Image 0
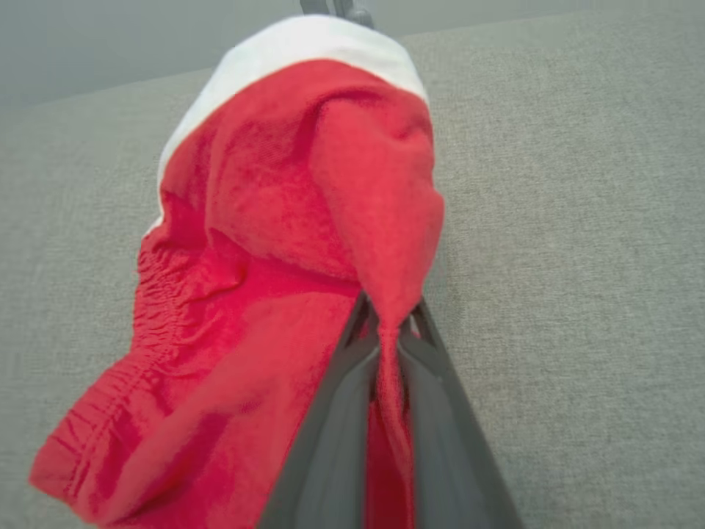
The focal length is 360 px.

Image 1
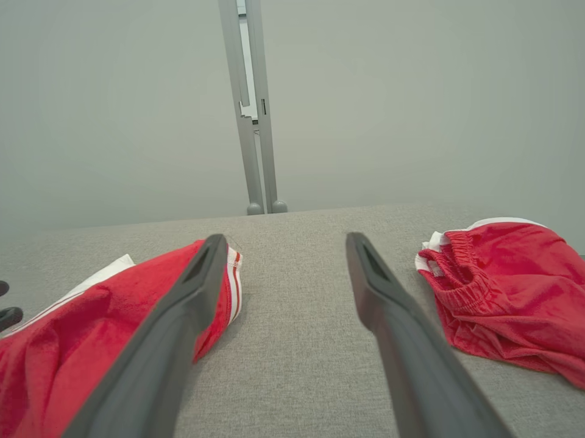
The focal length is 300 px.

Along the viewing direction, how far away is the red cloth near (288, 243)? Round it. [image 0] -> 5 in
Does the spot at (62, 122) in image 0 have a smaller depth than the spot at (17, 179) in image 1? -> yep
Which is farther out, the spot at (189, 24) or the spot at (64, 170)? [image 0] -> the spot at (189, 24)
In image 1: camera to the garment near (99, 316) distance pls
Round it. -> 8 in
